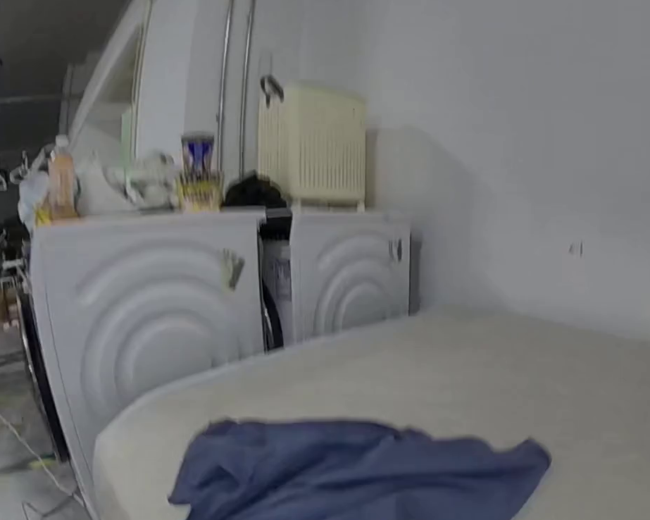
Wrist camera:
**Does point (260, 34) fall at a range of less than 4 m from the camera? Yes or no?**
yes

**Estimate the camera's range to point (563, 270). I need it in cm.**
116.4 cm

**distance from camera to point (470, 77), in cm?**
140.7 cm

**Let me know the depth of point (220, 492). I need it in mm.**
382 mm

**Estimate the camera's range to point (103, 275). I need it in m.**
0.786 m

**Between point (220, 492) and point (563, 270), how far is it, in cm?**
121.7 cm

